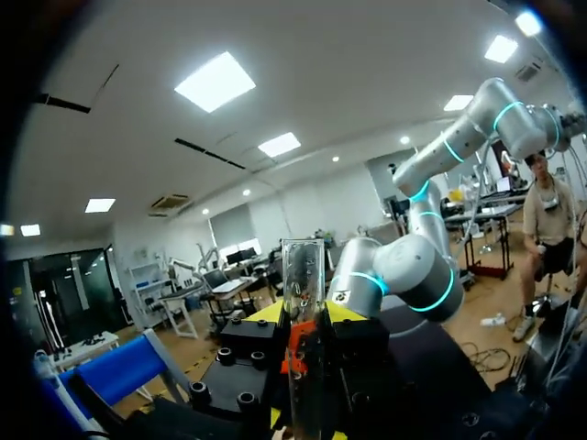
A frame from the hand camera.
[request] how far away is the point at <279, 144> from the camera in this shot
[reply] approx. 116.5 inches
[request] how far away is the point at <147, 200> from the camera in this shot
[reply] approx. 113.1 inches
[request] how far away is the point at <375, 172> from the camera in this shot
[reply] approx. 193.7 inches
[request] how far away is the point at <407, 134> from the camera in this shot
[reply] approx. 141.1 inches
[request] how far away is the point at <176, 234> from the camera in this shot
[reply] approx. 186.6 inches
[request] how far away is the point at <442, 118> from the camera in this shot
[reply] approx. 117.1 inches
